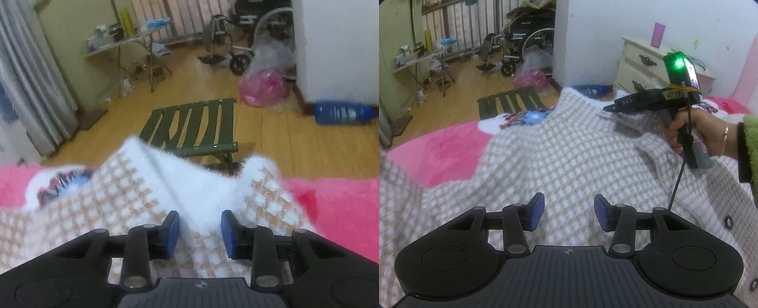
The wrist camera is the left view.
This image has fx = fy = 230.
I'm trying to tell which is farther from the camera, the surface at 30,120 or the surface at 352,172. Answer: The surface at 30,120
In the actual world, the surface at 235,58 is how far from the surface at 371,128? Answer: 100.1 centimetres
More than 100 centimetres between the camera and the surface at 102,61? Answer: Yep
